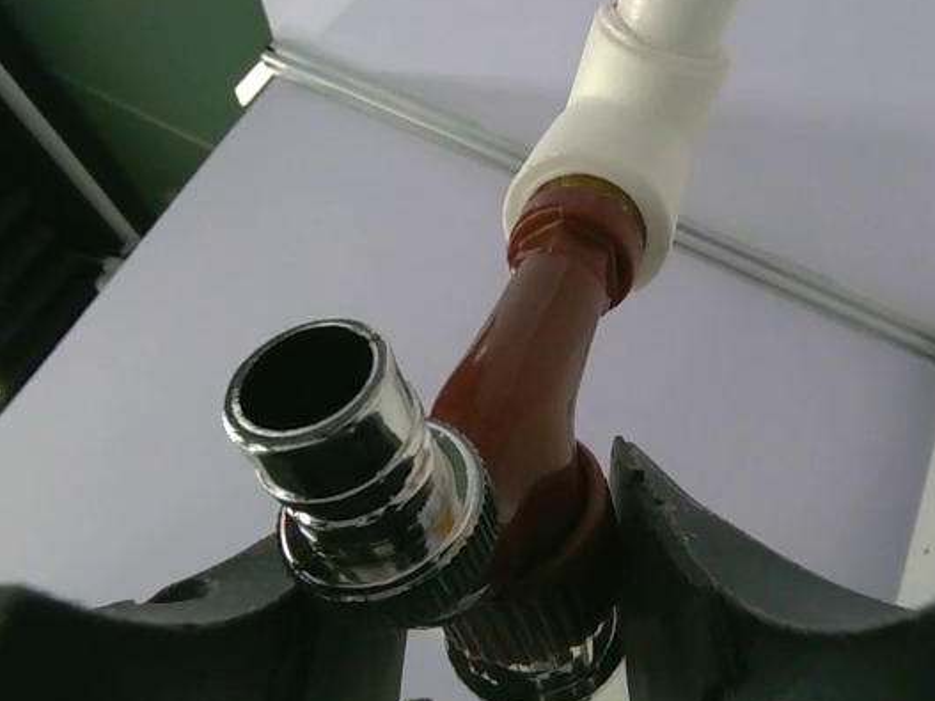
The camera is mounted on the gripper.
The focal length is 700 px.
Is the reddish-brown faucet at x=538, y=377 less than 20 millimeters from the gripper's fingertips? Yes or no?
No
